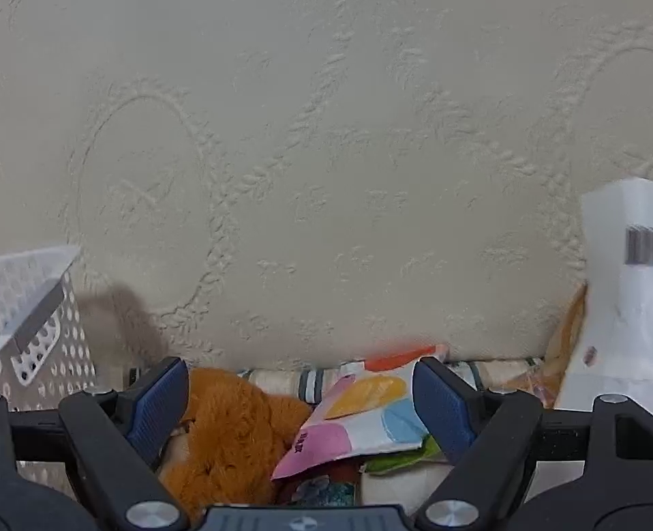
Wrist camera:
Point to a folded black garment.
I can't spot any folded black garment.

Am I right that the surface at (90, 327) is closer to the camera than the surface at (327, 99), or not? True or false?
false

